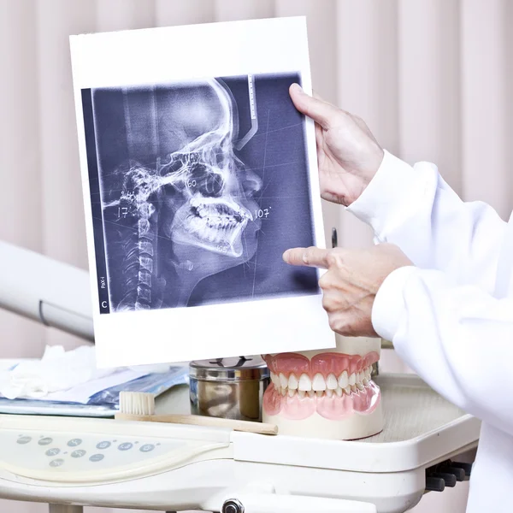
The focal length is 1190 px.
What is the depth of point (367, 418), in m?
1.128
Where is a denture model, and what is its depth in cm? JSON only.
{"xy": [325, 392], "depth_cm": 113.6}
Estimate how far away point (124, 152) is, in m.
1.150
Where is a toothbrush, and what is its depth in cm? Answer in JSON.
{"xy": [147, 414], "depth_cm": 117.3}
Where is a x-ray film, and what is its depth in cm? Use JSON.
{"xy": [199, 190], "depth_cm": 116.1}
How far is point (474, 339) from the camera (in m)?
0.970
